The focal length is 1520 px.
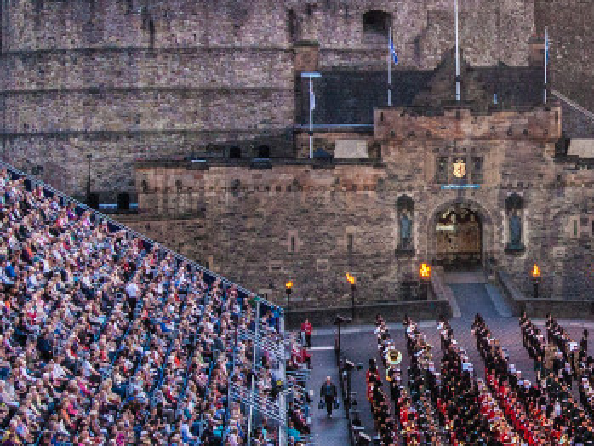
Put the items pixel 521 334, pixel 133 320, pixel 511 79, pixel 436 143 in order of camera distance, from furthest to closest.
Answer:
pixel 511 79 > pixel 436 143 > pixel 521 334 > pixel 133 320

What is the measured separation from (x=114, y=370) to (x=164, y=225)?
75.2ft

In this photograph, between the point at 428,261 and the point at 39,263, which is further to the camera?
the point at 428,261

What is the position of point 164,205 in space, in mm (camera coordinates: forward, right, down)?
(53457, -4476, -628)

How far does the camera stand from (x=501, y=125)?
2099 inches

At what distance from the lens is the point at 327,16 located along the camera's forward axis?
63.3 metres

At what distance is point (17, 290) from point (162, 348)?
138 inches

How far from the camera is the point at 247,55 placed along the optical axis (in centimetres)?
6173

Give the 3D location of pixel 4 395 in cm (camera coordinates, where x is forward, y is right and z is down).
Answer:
(2562, -466, 278)

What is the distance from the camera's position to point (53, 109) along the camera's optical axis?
202 ft

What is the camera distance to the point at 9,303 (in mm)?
31009

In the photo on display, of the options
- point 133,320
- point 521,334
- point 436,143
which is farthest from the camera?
point 436,143

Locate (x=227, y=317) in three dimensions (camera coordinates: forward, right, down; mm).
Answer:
(42041, -1837, 2554)

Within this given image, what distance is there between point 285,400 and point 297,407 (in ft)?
1.75

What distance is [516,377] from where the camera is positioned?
3736 centimetres

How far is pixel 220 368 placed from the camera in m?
34.1

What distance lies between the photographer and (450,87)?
2445 inches

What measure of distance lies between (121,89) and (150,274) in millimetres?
20833

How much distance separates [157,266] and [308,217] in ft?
35.2

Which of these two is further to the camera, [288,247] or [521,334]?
[288,247]

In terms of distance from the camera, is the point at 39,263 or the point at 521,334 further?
the point at 521,334

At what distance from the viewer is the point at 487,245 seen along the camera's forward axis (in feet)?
176

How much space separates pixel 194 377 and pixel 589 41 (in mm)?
46610
